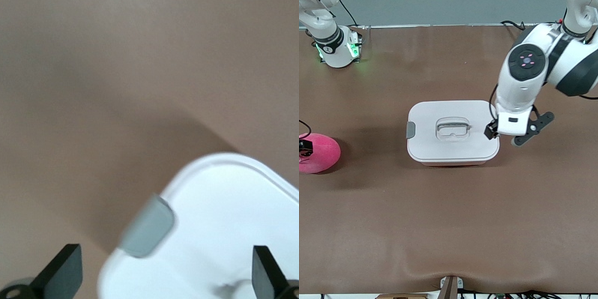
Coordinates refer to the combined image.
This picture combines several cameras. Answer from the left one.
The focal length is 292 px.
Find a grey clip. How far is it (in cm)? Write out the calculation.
Location: (147, 225)
Endpoints: (134, 218), (162, 240)
Size in pixels = sqrt((162 - 134)**2 + (240 - 218)**2) = 36 px
Physical size ~ 3.5 cm
Depth = focal length * physical size / size in pixels = 292 * 3.5 / 36 = 28.4 cm
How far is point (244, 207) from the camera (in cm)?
26.6
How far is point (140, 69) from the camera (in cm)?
41.3
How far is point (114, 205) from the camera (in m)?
0.450
